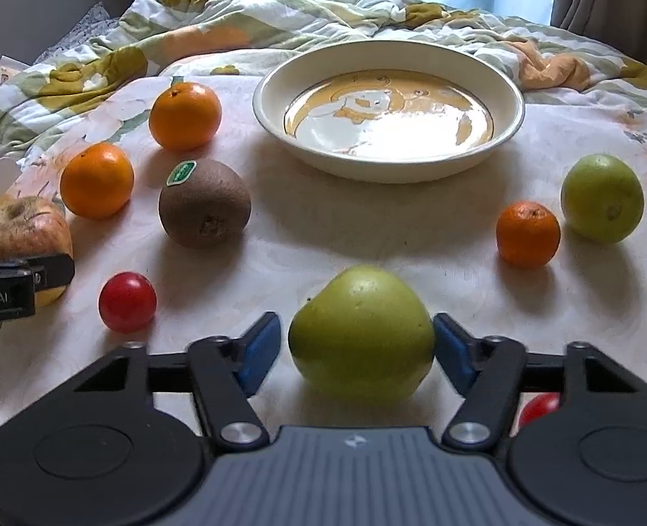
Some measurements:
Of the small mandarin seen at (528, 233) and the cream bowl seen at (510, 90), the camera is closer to the small mandarin.
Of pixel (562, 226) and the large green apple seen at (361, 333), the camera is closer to the large green apple seen at (361, 333).
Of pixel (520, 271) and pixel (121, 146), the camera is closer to pixel (520, 271).
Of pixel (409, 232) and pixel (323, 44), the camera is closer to pixel (409, 232).
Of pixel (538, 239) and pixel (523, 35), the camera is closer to pixel (538, 239).
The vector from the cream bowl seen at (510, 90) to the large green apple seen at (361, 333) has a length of 0.235 m.
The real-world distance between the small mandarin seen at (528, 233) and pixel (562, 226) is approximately 0.052 m.
